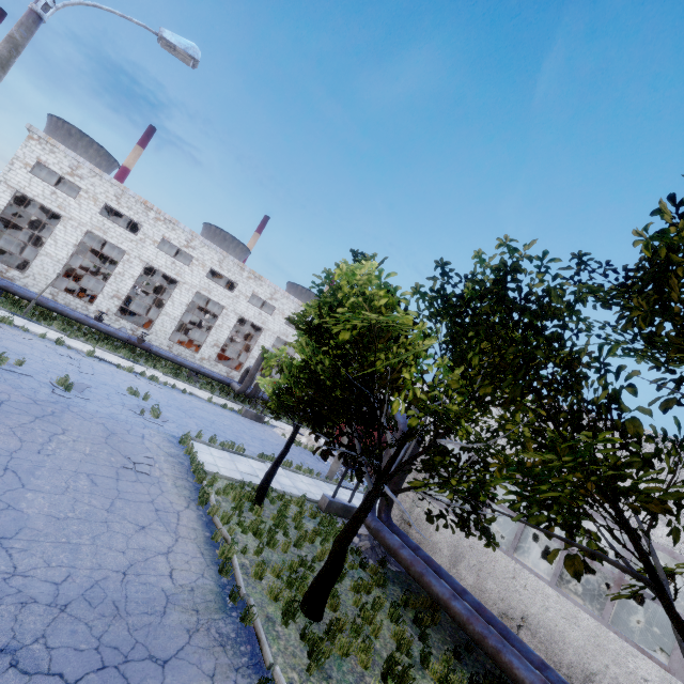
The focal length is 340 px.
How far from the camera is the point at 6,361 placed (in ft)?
42.1

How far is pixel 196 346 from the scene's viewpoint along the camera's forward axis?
34906 millimetres

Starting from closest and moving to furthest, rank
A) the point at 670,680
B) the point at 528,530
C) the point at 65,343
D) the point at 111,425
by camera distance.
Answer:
the point at 670,680, the point at 111,425, the point at 65,343, the point at 528,530

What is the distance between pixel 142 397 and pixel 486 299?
17498 mm

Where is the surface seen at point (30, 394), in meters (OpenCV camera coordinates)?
(-10.53, 1.79, 11.55)

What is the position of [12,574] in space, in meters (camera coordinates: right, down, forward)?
(-5.21, 3.67, 5.41)

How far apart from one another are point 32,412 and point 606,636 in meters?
17.2

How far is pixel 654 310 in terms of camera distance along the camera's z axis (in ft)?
13.9

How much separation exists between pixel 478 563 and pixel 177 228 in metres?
31.5

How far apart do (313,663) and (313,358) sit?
5.95 m

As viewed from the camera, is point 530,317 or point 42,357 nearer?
point 530,317

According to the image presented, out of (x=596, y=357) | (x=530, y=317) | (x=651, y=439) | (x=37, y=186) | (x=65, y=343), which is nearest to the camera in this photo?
(x=530, y=317)

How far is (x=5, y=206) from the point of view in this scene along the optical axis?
79.2 feet

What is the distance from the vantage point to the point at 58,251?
25859mm

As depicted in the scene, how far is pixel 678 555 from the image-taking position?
8.44 metres

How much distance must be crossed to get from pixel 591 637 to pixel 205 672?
31.4 ft

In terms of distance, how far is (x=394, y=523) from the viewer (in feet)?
47.5

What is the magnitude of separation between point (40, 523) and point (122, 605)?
96.8 inches

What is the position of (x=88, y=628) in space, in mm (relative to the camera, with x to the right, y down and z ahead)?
(-3847, 4349, 5184)

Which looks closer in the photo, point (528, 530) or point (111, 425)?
point (111, 425)

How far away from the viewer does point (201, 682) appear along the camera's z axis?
527 centimetres

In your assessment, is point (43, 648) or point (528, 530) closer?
point (43, 648)

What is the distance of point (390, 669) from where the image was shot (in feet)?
24.2
